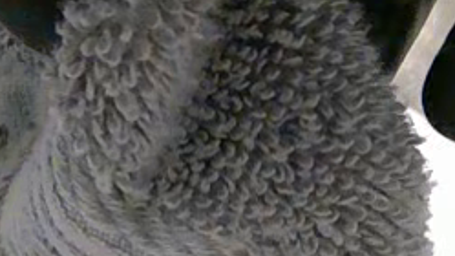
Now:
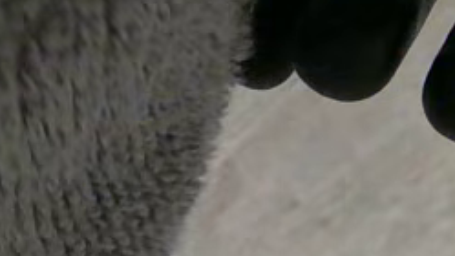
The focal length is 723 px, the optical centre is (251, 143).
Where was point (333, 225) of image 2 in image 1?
out of view
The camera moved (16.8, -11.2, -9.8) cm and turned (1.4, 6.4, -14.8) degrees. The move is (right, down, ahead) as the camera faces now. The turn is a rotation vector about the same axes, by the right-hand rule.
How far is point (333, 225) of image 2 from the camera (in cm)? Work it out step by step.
In image 1: out of view, so can't triangulate
Estimated depth ≈ 74.8 cm
